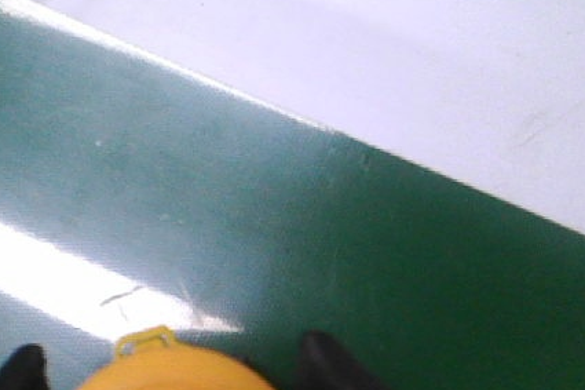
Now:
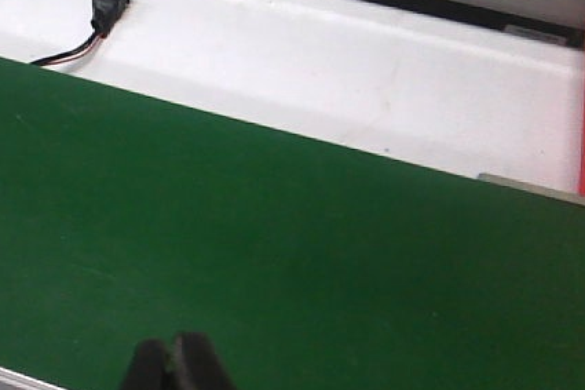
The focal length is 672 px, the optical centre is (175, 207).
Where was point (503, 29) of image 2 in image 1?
out of view
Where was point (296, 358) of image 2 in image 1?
out of view
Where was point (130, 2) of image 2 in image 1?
out of view
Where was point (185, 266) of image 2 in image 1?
out of view
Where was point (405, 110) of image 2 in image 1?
out of view
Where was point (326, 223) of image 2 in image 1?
out of view
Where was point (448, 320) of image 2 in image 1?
out of view
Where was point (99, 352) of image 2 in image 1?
out of view
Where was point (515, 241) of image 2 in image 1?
out of view
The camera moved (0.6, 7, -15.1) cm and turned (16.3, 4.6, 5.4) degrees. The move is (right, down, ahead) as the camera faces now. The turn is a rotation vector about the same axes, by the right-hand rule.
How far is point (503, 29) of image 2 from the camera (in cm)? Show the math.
In image 1: out of view, so can't triangulate
Estimated depth ≈ 43.9 cm
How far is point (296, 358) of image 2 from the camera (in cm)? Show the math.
In image 1: out of view, so can't triangulate
Estimated depth ≈ 26.3 cm
